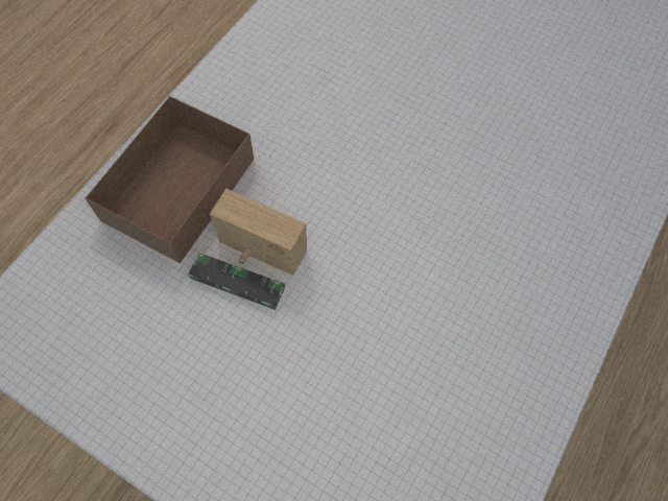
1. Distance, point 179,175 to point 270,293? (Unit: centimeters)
Approx. 28 centimeters
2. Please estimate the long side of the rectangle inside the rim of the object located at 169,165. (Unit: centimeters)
Approx. 22 centimeters
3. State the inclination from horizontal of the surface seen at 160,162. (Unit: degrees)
Approx. 0 deg
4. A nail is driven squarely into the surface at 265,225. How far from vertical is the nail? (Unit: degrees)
Approx. 0 deg
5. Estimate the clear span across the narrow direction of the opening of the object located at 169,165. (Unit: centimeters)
Approx. 16 centimeters
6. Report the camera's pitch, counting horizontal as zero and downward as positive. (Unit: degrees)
Approx. 65 deg
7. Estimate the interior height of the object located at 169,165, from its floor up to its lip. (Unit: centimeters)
Approx. 7 centimeters
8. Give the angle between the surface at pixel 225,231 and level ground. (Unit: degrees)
Approx. 90 deg
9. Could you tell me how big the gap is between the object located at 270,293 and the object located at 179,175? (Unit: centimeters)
Approx. 2 centimeters
